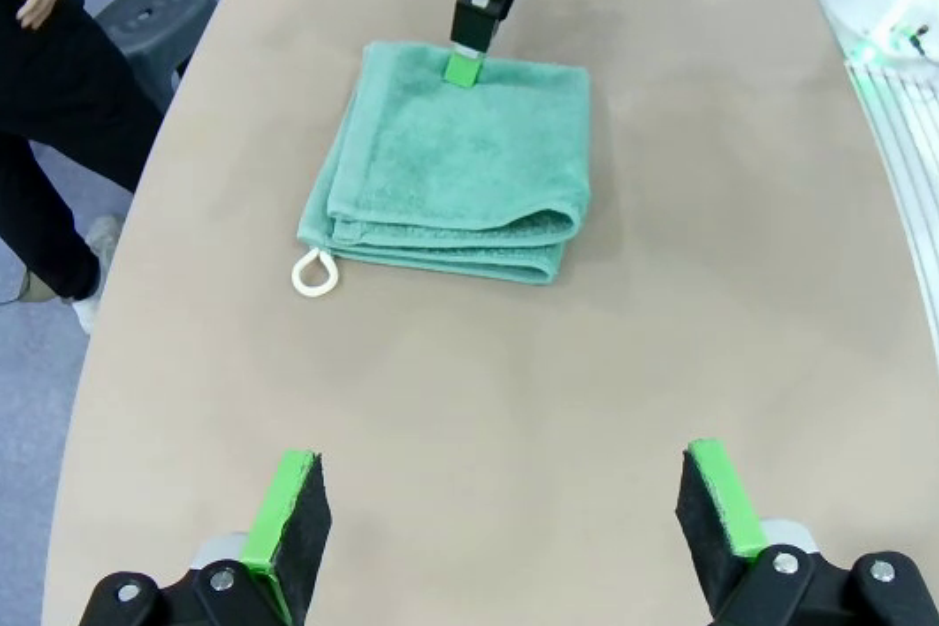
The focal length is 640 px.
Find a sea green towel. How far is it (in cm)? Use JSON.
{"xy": [442, 177], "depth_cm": 42.1}
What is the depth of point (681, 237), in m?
0.427
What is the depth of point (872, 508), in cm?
34.5
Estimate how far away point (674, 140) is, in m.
0.466
